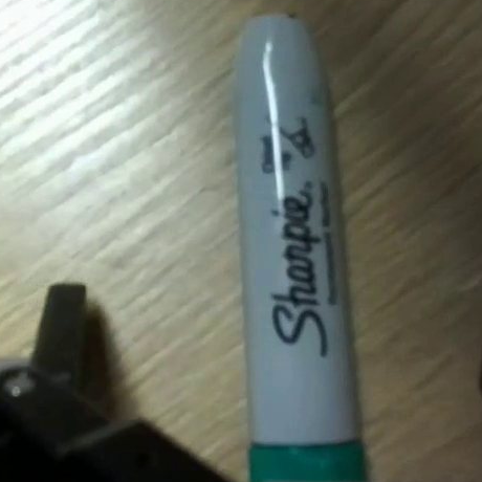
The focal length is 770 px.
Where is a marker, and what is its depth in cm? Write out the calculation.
Position in the image: (291, 265)
Edge pixels: (240, 254), (343, 249)
Apparent span = sqrt((343 - 240)**2 + (254 - 249)**2) = 103 px
Real span ~ 2.1 cm
Depth = focal length * real span / apparent span = 770 * 2.1 / 103 = 15.7 cm
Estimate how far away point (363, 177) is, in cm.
16.9
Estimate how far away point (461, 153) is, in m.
0.168
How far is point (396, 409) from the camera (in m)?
0.164
